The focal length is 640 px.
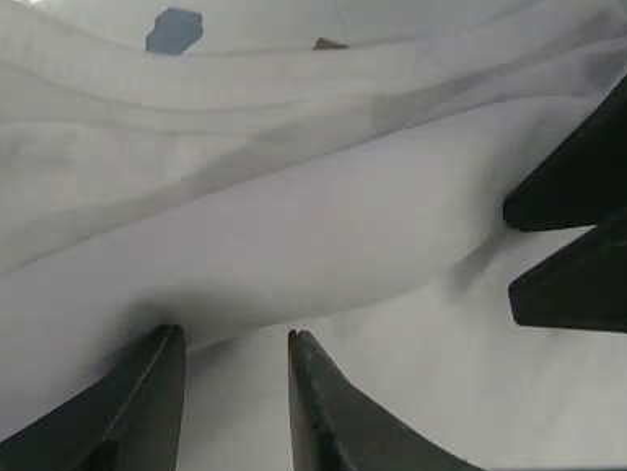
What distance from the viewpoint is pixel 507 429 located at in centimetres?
23.0

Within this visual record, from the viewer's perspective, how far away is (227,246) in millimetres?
146

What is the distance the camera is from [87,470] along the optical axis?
71 millimetres

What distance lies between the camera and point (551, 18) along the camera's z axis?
0.718ft

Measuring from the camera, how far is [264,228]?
0.497 ft

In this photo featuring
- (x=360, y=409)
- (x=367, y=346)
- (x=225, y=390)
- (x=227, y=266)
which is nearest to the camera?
(x=360, y=409)

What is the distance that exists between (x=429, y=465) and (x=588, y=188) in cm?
14.6

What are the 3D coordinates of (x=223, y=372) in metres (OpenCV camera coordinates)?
(-0.024, 0.036, 0.167)

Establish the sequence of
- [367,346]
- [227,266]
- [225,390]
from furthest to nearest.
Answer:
1. [367,346]
2. [225,390]
3. [227,266]

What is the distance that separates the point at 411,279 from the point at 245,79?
0.237 feet

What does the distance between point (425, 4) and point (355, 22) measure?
0.083 ft

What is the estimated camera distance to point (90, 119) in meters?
0.155

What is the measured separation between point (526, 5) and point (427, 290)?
3.94 inches

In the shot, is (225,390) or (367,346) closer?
(225,390)

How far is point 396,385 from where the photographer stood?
0.663 ft

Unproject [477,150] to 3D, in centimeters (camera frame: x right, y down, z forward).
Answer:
(4.9, -2.5, 19.4)

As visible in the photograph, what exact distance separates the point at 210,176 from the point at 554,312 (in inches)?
3.91

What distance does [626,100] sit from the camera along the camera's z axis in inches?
6.90

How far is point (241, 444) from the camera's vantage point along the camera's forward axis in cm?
18.0

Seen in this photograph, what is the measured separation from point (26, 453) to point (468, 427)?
0.176 m

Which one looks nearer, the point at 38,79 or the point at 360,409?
the point at 360,409

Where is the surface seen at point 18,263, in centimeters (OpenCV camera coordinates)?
(-6.9, 0.6, 14.4)

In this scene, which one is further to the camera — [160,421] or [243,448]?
[243,448]
